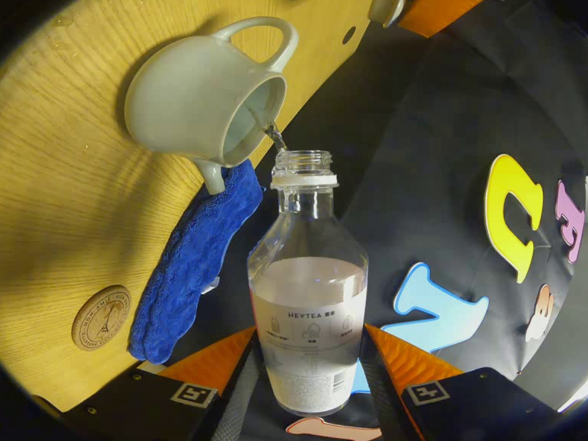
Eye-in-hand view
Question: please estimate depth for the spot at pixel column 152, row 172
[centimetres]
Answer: approx. 16.3 centimetres

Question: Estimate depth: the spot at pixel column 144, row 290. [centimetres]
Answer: approx. 22.4 centimetres

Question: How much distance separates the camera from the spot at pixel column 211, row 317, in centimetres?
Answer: approx. 36.6 centimetres

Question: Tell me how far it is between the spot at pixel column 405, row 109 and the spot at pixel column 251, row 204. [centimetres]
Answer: approx. 40.6 centimetres

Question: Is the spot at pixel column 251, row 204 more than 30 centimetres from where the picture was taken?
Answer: yes

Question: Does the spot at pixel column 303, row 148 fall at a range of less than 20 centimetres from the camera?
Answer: no

